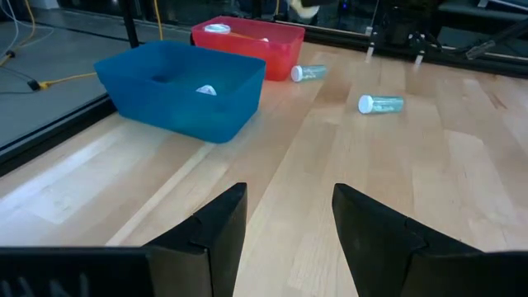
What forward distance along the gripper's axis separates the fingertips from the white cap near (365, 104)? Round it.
About 30 centimeters, forward only.
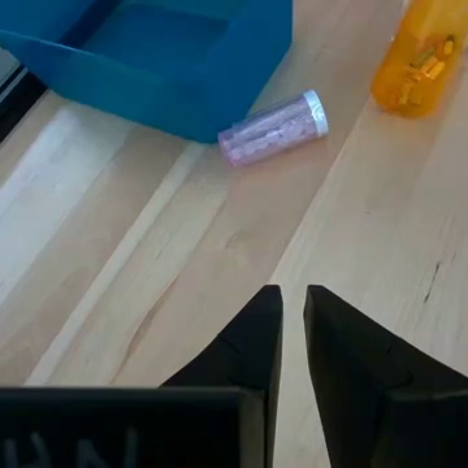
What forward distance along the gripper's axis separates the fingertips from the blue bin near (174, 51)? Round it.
About 25 centimeters, forward only.
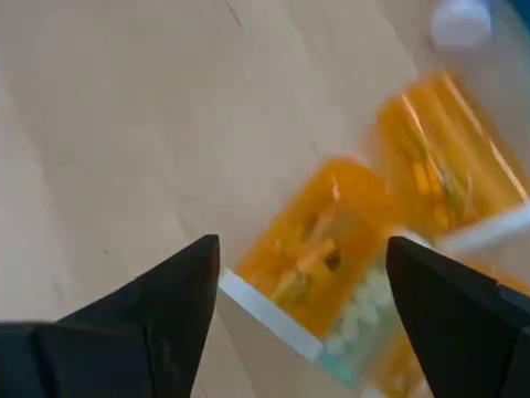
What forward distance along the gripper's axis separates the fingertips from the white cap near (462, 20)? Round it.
About 10 centimeters, forward only.
